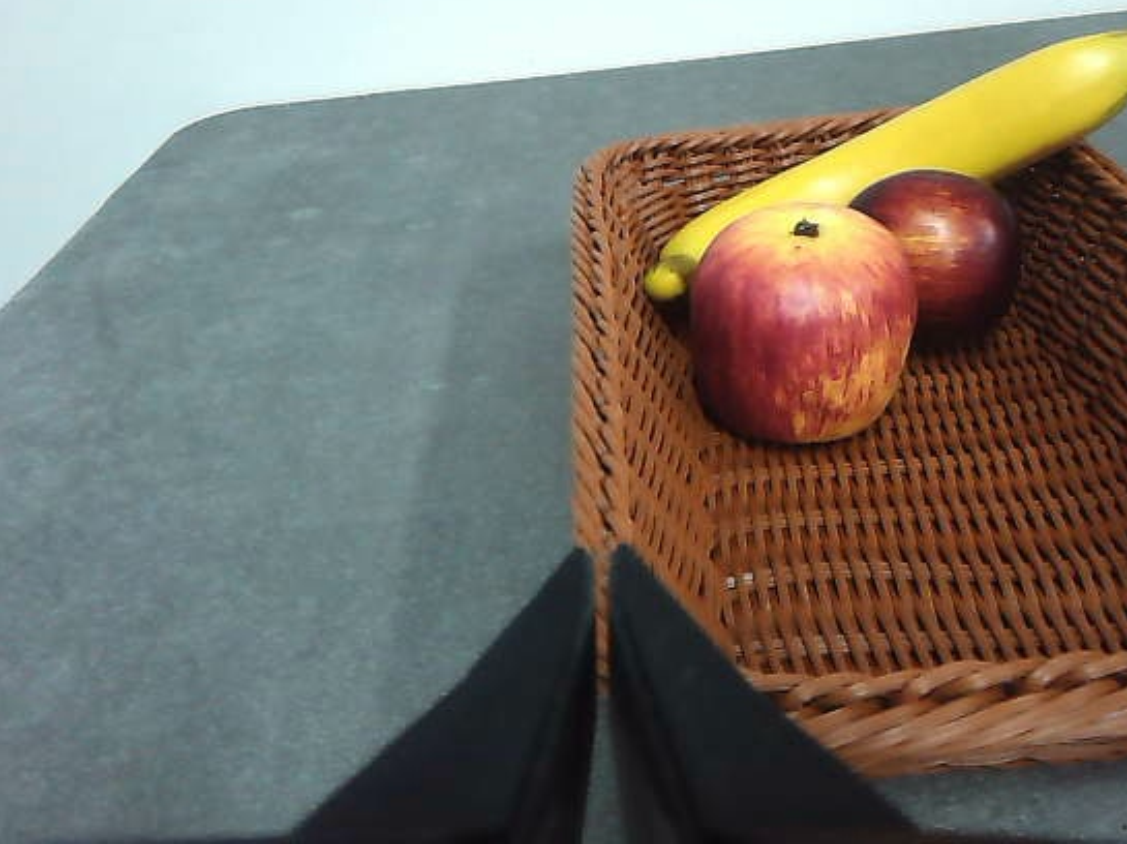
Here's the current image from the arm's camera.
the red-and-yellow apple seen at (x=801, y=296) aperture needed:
6.5 centimeters.
